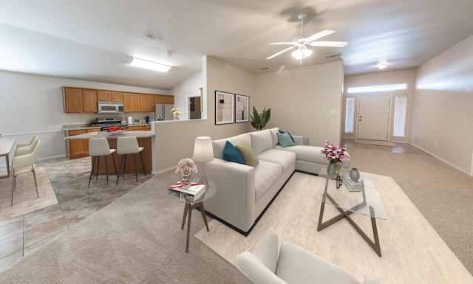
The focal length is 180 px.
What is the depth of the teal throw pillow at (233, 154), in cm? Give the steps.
Edge pixels: (228, 141), (228, 161)
Real size ~ 27.5 cm
Apparent size = 161 - 141 = 20 px
Distance from the camera = focal length * real size / apparent size = 180 * 27.5 / 20 = 247.5 cm
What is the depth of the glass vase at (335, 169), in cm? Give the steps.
Edge pixels: (333, 162), (333, 178)
Real size ~ 21.4 cm
Apparent size = 178 - 162 = 16 px
Distance from the camera = focal length * real size / apparent size = 180 * 21.4 / 16 = 240.7 cm
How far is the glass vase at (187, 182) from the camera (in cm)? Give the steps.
Edge pixels: (187, 175), (187, 190)
Real size ~ 15.3 cm
Apparent size = 190 - 175 = 15 px
Distance from the camera = focal length * real size / apparent size = 180 * 15.3 / 15 = 183.6 cm
